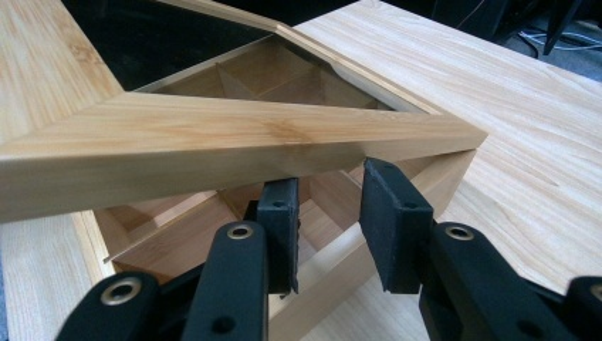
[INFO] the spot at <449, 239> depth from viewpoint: 0.066 metres
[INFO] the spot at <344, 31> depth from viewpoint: 0.476 metres
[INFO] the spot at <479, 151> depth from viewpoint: 0.300 metres
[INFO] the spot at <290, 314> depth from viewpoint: 0.156 metres
